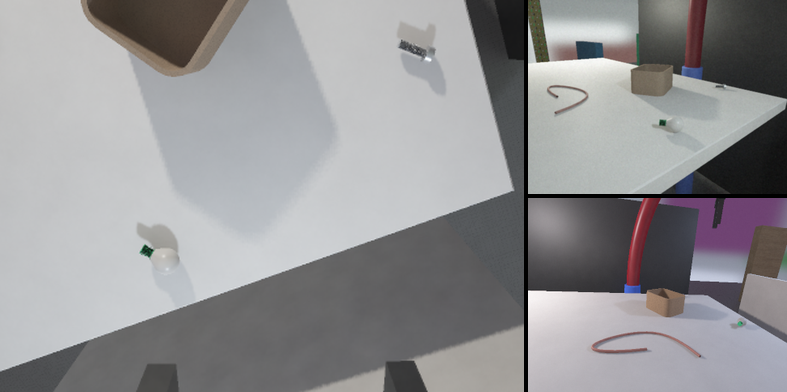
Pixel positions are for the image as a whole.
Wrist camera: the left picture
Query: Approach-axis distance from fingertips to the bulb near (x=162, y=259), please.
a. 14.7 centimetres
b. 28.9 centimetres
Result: b. 28.9 centimetres
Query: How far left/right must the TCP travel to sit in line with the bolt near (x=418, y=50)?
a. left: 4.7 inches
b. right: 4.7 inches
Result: b. right: 4.7 inches
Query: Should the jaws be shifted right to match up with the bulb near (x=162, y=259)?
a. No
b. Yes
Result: a. No
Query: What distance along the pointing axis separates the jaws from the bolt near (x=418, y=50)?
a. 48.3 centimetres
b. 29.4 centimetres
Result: b. 29.4 centimetres
